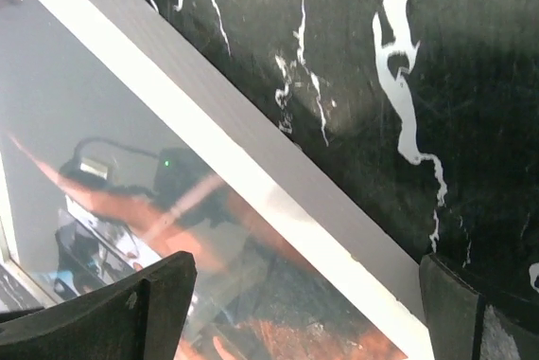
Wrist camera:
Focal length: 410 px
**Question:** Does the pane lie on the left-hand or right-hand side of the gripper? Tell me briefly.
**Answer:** It's left for the pane.

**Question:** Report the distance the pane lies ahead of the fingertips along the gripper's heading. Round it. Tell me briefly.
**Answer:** 8 centimeters forward.

